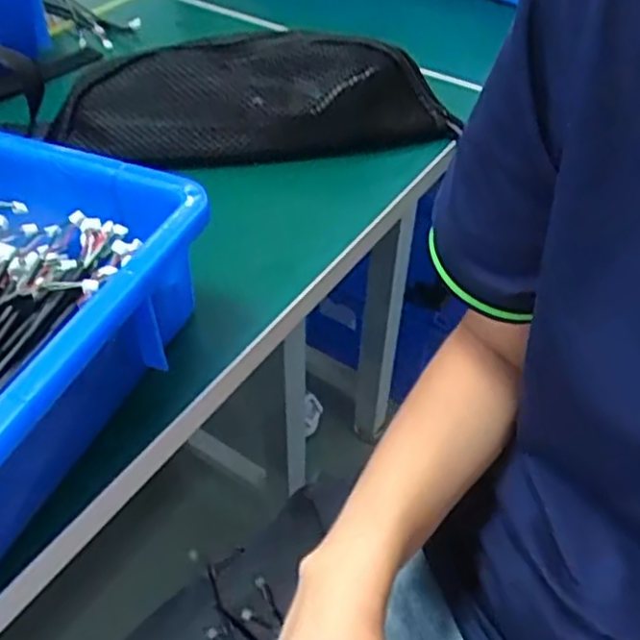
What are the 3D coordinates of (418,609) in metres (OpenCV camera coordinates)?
(0.064, 0.187, 0.434)

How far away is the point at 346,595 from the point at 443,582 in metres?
0.148

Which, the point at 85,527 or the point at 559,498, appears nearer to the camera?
the point at 85,527

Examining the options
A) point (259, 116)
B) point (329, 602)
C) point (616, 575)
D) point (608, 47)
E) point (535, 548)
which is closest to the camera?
point (608, 47)

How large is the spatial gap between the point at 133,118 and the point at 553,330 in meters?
0.310

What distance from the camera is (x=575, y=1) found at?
10.16 inches

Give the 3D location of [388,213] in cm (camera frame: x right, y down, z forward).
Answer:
(4.5, -7.0, 44.3)

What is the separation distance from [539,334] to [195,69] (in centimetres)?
29.7

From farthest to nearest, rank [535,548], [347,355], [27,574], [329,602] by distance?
[347,355] > [535,548] > [329,602] > [27,574]

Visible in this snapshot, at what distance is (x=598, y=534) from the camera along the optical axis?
35.3cm

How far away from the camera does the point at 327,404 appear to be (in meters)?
1.082

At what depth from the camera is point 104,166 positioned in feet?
1.126

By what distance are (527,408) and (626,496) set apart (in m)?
0.068

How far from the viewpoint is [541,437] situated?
14.62 inches

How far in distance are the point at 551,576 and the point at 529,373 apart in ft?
0.393

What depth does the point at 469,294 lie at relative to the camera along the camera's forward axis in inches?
14.07

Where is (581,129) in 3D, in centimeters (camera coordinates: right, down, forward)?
(10.3, -7.5, 26.4)

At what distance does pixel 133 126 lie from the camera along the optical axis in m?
0.458

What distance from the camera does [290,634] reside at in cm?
30.7

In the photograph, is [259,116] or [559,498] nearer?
[559,498]

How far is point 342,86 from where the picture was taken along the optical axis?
0.471 m

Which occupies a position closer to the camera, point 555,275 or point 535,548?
point 555,275

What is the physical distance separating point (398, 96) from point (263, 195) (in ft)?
0.426
